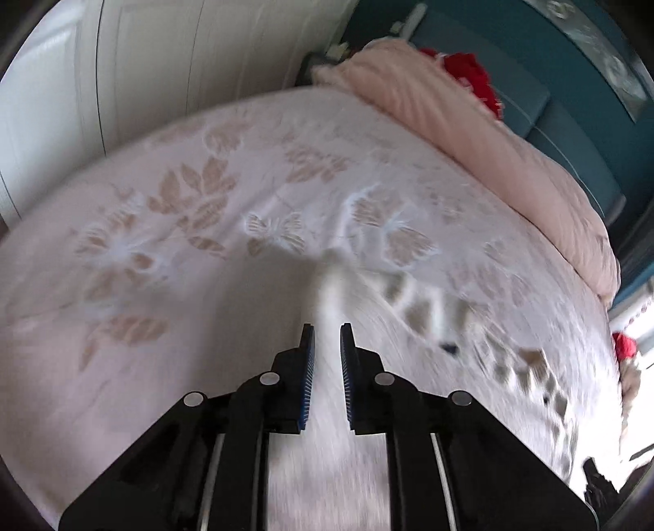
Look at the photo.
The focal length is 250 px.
**Question:** distance from camera to the matt embossed cloth bedspread at x=184, y=213?
A. 19.9 cm B. 31.2 cm
**Answer:** A

**Question:** Please give distance of the cream knit garment at x=327, y=470 from the spot at pixel x=442, y=101.
A. 79.1 cm B. 50.1 cm
**Answer:** A

**Question:** What's the straight distance from the spot at pixel x=371, y=358 over to the matt embossed cloth bedspread at x=184, y=213?
A. 33.3 cm B. 19.9 cm
**Answer:** B

**Question:** In this picture, how far from the camera is the cream knit garment at x=327, y=470?
A. 5.5 cm B. 26.4 cm C. 12.0 cm
**Answer:** C

**Question:** Determine whether the spot at pixel x=122, y=295 is located at a distance greater than 8 cm from the camera.
A. Yes B. No
**Answer:** A

